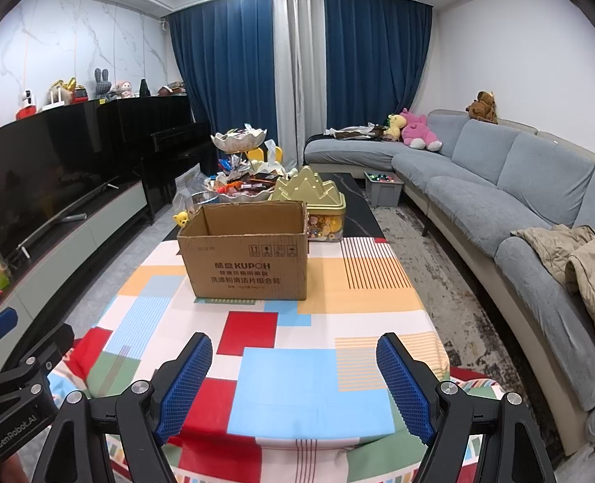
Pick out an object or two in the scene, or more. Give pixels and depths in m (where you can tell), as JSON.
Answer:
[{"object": "grey sofa", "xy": [517, 195]}, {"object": "grey bin", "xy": [383, 188], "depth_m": 1.845}, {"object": "gold mountain-lidded tin", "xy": [311, 198]}]

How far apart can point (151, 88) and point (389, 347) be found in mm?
3192

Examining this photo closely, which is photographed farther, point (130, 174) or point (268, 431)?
point (130, 174)

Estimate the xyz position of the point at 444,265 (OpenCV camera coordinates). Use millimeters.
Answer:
(811, 115, 1234)

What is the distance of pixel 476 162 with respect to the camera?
1.547 m

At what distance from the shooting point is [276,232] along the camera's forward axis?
1.881 feet

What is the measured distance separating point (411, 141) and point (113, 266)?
2662 millimetres

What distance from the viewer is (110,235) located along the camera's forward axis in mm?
1351

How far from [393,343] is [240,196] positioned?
0.676 m

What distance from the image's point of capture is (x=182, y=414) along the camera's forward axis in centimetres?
7.1

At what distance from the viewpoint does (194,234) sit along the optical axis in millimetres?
503

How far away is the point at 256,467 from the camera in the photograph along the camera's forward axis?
25.0 centimetres

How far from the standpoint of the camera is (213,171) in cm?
278.8

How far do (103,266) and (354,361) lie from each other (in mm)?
1729

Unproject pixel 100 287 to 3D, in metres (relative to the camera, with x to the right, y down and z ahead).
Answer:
(-1.176, 0.248, 1.171)

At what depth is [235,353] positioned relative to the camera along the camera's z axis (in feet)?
1.252

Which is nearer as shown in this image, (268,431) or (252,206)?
(268,431)

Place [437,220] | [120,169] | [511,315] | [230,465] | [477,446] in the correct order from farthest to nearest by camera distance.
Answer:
[120,169]
[437,220]
[511,315]
[230,465]
[477,446]
